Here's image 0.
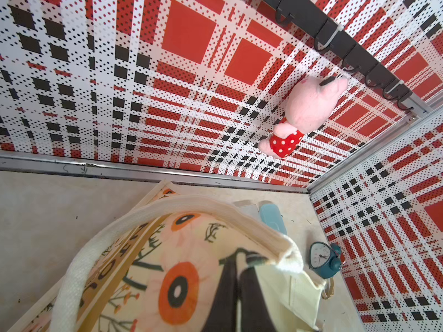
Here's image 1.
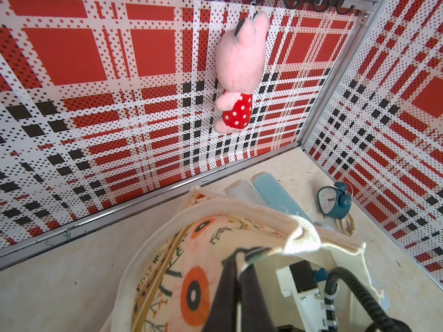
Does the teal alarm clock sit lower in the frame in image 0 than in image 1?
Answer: Yes
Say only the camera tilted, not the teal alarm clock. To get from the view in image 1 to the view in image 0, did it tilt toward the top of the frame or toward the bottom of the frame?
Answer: Toward the top of the frame
